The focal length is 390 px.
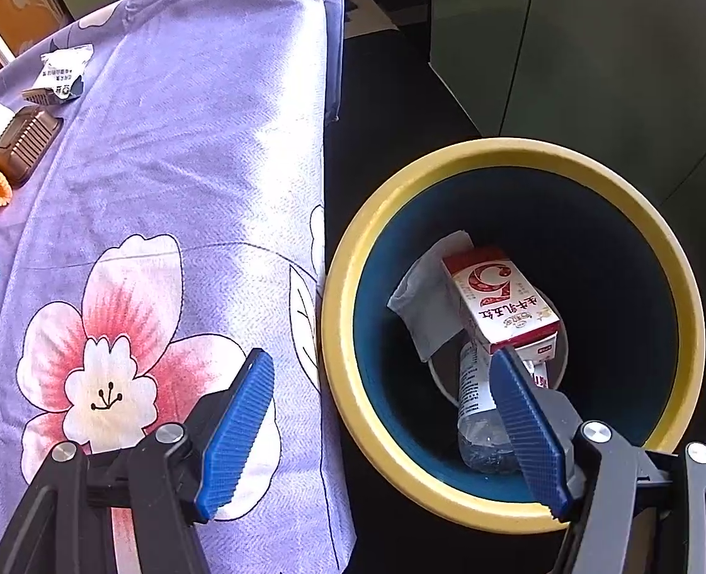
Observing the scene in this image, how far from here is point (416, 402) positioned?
11.34 inches

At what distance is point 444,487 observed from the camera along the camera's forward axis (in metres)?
0.164

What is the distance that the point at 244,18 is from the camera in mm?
236

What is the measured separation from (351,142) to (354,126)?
65 mm

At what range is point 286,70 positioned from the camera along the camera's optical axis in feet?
0.681

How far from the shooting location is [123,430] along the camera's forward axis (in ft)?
0.466

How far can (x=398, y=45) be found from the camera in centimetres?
117.0

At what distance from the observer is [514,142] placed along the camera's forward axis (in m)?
0.220

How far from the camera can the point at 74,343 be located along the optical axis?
0.525ft

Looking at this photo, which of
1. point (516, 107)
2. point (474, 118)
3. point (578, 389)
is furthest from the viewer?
point (474, 118)

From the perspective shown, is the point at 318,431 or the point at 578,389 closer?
the point at 318,431

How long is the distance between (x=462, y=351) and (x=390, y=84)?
3.484ft

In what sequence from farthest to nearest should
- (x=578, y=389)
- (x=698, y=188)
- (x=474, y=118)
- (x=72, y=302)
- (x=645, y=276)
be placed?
(x=474, y=118) > (x=698, y=188) > (x=578, y=389) > (x=645, y=276) > (x=72, y=302)

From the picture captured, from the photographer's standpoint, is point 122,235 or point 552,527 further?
point 122,235

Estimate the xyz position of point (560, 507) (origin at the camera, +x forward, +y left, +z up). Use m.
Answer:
(0.059, -0.039, -0.044)

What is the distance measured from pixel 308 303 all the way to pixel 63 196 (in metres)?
0.180

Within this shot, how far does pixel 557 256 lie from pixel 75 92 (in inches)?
16.73

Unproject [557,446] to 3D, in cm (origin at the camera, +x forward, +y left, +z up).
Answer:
(6.9, -4.2, -3.5)

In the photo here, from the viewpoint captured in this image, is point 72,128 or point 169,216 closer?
point 169,216

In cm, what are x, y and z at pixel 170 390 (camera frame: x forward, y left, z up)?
(14.6, 7.7, -4.4)

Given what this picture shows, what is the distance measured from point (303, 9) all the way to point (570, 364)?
1.192 feet

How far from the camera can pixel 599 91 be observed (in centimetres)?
44.6

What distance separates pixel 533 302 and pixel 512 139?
11.0 centimetres
